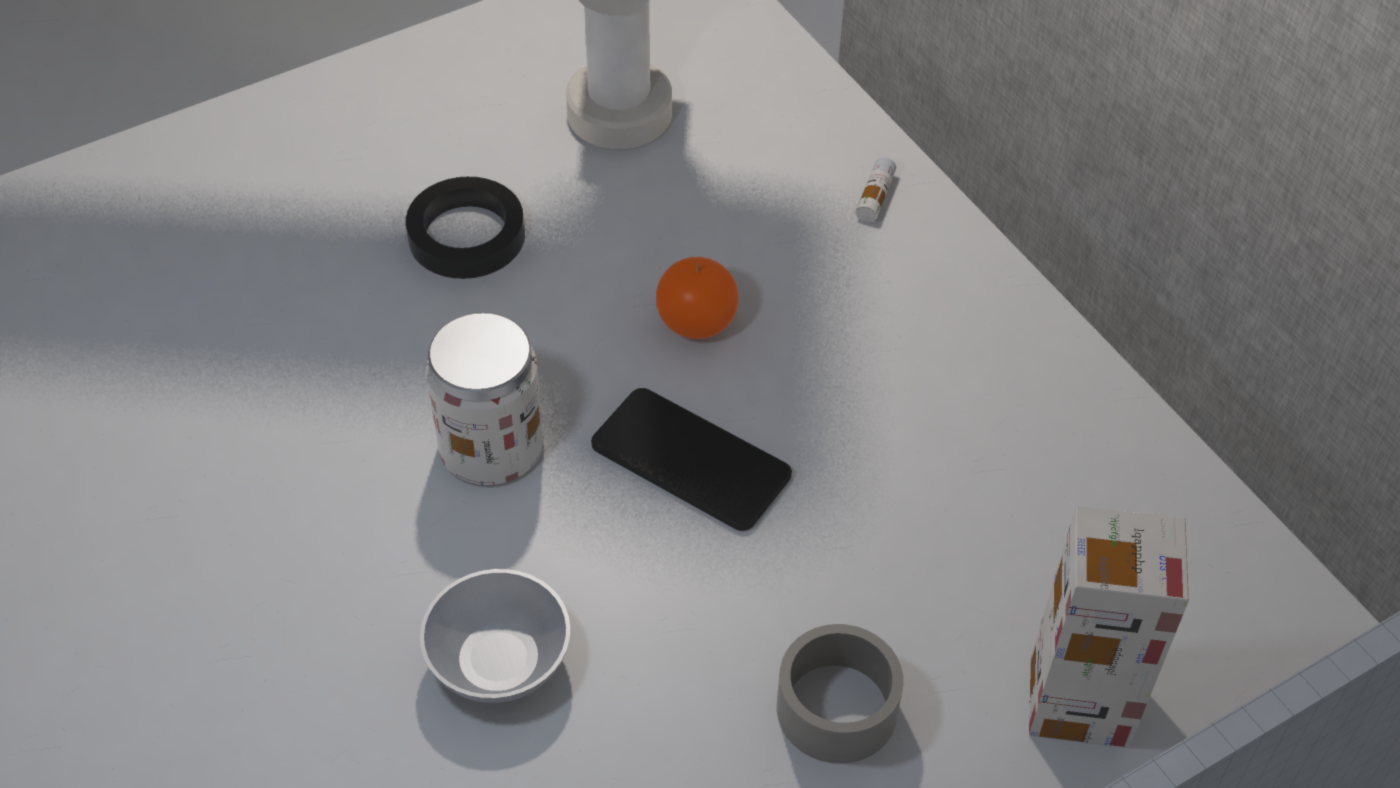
Estimate the distance that separates the battery at [875, 190] and the surface at [744, 721]. Don't use digits.
Answer:
Fifty-six centimetres.
In terms of distance to the camera, which is greater: the box at [1107, 625] or the battery at [875, 190]?
Answer:
The battery.
how far away is the jar at [485, 399] from the camera in this shot
Don't use digits.
Answer:
One hundred forty-four centimetres.
how far away is the surface at [663, 80] from the camera in this shot
Don't use digits.
Answer:
One hundred eighty centimetres.
What is the distance between the camera and the surface at [101, 740]? Don't use digits.
Answer:
One hundred thirty-eight centimetres.
What depth would a depth sensor at the camera report for the surface at [461, 2]? Don't use digits.
Answer:
Three hundred one centimetres.
I'd like to know how much farther the surface at [8, 154] is than the surface at [254, 461] from where the camera is. Don't use digits.
Answer:
One hundred twenty-three centimetres.
